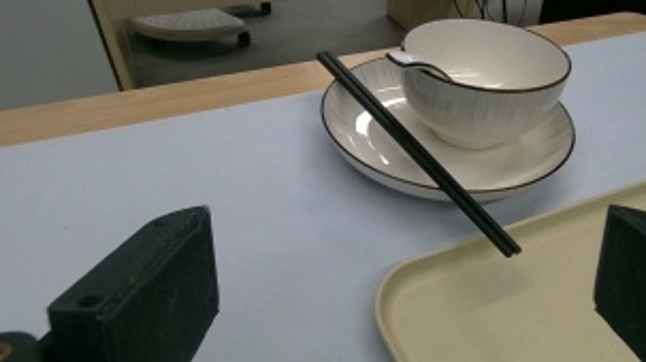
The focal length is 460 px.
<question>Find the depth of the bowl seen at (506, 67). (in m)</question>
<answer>0.356 meters.</answer>
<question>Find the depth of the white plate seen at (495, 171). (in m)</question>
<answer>0.324 meters.</answer>
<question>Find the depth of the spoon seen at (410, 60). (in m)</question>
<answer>0.268 meters.</answer>
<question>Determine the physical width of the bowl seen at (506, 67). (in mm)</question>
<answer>100 millimeters.</answer>
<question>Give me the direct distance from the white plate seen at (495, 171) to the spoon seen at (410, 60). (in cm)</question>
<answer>10.5 centimeters.</answer>
